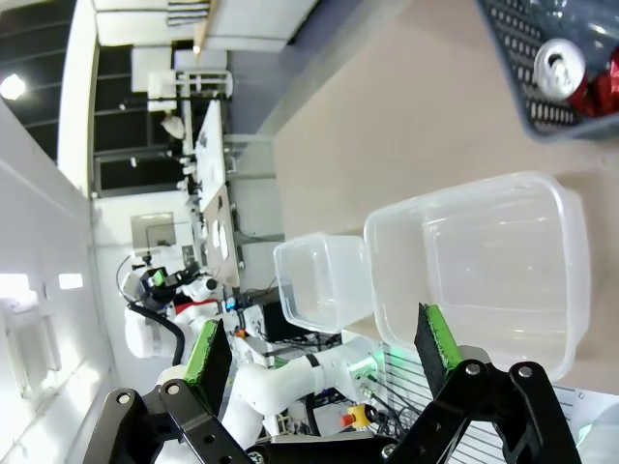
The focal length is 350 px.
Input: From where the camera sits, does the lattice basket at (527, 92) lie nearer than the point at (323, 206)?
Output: yep
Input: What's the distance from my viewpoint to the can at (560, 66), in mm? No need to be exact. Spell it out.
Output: two hundred fifty millimetres
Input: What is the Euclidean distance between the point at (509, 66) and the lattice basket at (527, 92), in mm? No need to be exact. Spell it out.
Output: twenty-nine millimetres
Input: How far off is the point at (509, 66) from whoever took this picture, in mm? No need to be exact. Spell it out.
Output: two hundred fifty-eight millimetres
